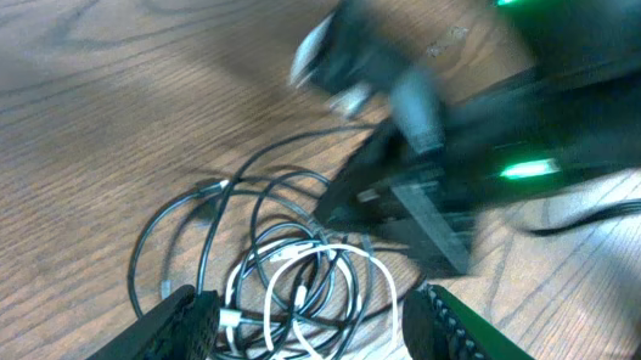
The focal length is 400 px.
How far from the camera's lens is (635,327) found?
0.470 m

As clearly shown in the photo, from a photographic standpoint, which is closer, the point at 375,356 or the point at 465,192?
the point at 465,192

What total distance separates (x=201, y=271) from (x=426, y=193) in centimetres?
22.3

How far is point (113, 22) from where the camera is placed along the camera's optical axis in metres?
0.377

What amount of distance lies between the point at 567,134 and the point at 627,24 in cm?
4.7

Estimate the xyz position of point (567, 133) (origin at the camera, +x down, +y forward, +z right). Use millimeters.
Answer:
(-18, 152, 95)

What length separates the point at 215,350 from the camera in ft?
1.078

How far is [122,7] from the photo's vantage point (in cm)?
38.3

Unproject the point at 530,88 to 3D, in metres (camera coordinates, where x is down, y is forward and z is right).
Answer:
(-0.036, 0.153, 0.081)

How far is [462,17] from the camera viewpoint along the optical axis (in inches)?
20.60

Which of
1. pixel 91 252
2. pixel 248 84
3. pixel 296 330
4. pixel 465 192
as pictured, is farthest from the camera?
pixel 248 84

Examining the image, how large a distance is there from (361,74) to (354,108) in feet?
0.069

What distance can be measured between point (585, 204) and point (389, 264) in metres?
0.286

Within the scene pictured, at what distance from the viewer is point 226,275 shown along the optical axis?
34.7 centimetres

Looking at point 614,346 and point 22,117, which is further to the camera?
point 614,346

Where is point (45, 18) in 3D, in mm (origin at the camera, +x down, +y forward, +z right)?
(-151, 358, -258)

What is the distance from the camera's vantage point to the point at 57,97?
343mm

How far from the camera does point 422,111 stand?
19.7 cm

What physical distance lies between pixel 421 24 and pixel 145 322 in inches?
19.90

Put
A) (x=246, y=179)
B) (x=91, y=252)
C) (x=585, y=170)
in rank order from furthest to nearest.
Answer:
1. (x=246, y=179)
2. (x=91, y=252)
3. (x=585, y=170)

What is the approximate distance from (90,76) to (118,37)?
4.9cm

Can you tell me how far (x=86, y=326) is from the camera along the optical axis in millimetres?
306

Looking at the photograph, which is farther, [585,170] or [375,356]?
[375,356]
